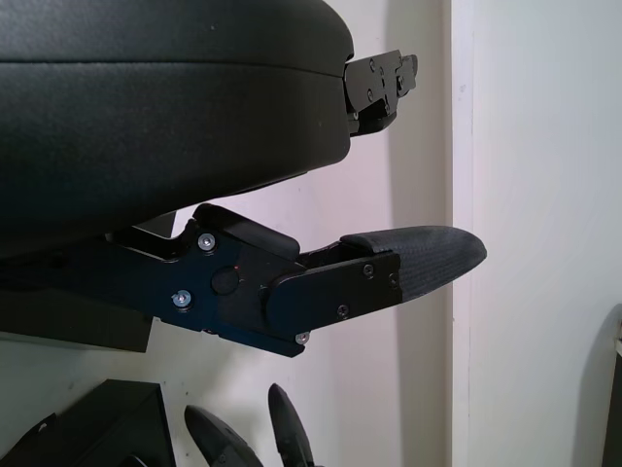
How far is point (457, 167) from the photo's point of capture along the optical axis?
1.487 ft

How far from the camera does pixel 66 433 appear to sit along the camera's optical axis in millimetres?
137

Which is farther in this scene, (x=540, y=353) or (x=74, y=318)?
(x=540, y=353)

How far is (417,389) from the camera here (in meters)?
0.564

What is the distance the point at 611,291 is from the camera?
48.2cm

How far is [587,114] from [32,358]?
1.841ft

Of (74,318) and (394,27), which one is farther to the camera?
(394,27)

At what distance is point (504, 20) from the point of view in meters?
0.440

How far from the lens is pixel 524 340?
1.664 ft

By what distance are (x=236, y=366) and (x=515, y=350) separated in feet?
1.316

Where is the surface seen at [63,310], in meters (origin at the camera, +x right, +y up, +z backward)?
(-0.088, -0.029, -0.134)

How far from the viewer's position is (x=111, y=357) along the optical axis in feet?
0.578

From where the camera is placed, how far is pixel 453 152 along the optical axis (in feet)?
1.475

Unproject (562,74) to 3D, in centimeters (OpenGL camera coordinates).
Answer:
(29.6, 18.3, -44.3)

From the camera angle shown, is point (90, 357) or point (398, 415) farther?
point (398, 415)

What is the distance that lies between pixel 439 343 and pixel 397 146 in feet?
0.938

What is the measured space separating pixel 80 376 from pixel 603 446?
2.165ft

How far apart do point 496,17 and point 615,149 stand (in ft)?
0.694

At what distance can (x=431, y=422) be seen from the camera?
0.571 m

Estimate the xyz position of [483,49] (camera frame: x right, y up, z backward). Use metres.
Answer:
(0.206, 0.214, -0.448)
